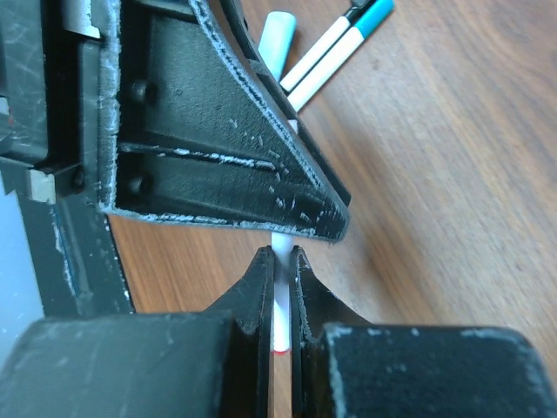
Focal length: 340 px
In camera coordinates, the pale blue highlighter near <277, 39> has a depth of 0.260 meters.
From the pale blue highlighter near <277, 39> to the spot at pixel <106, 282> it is 0.268 meters.
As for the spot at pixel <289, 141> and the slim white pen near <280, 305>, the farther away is the slim white pen near <280, 305>.
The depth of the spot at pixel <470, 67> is 0.225 meters.
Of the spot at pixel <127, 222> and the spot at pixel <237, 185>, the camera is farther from the spot at pixel <127, 222>.
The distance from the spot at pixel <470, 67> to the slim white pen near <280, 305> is 0.203 meters.
